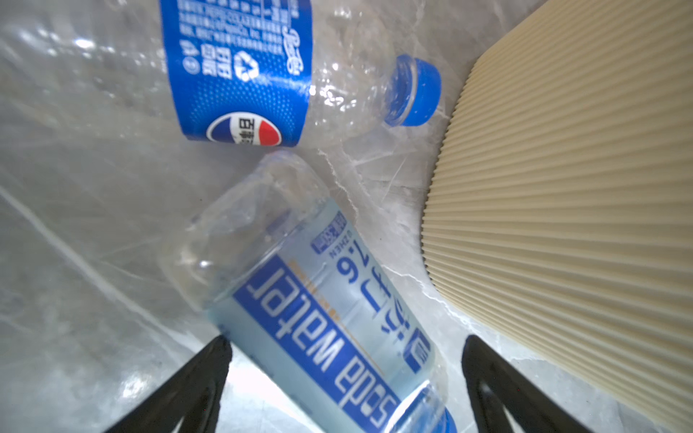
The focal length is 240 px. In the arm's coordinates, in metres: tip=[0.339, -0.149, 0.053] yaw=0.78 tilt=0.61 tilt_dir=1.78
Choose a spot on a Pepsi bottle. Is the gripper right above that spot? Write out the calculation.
Pepsi bottle: pixel (240, 71)
Going straight down, the gripper lands at: (342, 354)
Error right in the image: about -0.037 m
Error up in the image: about 0.092 m
Image right, in the arm's axes = (cos(yaw), sin(yaw)) = (cos(0.78), sin(0.78)) = (0.711, 0.703)
Image up, in the arm's axes = (-sin(yaw), cos(yaw)) = (-0.703, 0.711)
Move = error right * image right + error up * image up = -0.037 * (0.711, 0.703) + 0.092 * (-0.703, 0.711) = (-0.091, 0.039) m
Target = tip + move = (0.339, -0.149) + (-0.091, 0.039) = (0.248, -0.110) m
Length of the move = sqrt((-0.091)^2 + 0.039^2) = 0.099 m
Lined up (within 0.02 m)? 0.099 >= 0.02, so no
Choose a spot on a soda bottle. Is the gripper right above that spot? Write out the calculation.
Soda bottle: pixel (322, 322)
Going straight down, the gripper lands at: (342, 354)
Error right in the image: about -0.013 m
Error up in the image: about 0.018 m
Image right, in the arm's axes = (cos(yaw), sin(yaw)) = (cos(0.78), sin(0.78)) = (0.711, 0.703)
Image up, in the arm's axes = (-sin(yaw), cos(yaw)) = (-0.703, 0.711)
Move = error right * image right + error up * image up = -0.013 * (0.711, 0.703) + 0.018 * (-0.703, 0.711) = (-0.022, 0.004) m
Target = tip + move = (0.339, -0.149) + (-0.022, 0.004) = (0.317, -0.145) m
Length of the move = sqrt((-0.022)^2 + 0.004^2) = 0.022 m
Lined up (within 0.02 m)? 0.022 >= 0.02, so no
